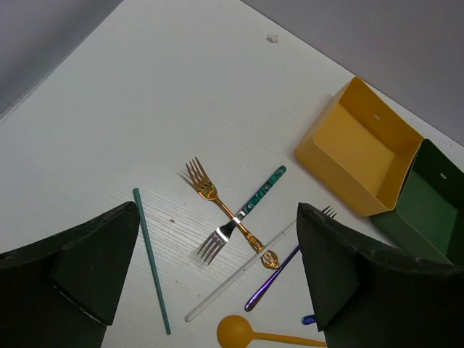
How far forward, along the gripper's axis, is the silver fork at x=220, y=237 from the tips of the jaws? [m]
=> About 0.108 m
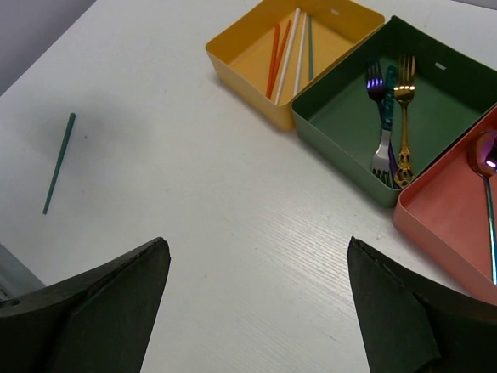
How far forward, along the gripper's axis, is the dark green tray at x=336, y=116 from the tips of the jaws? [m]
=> About 0.324 m
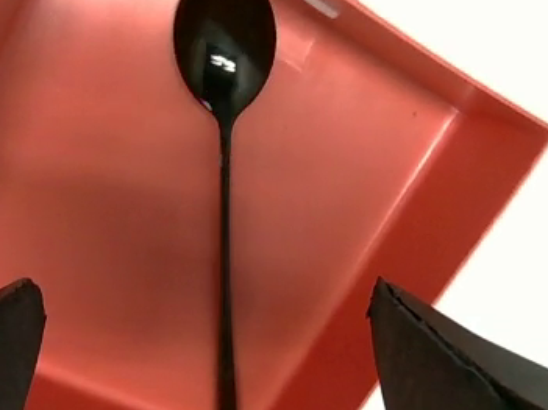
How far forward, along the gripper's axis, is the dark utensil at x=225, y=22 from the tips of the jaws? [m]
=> About 0.121 m
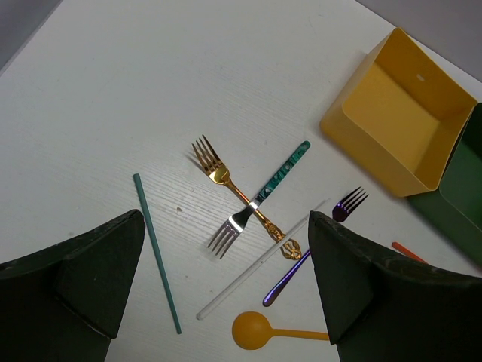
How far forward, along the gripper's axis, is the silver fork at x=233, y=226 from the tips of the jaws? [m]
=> About 0.113 m
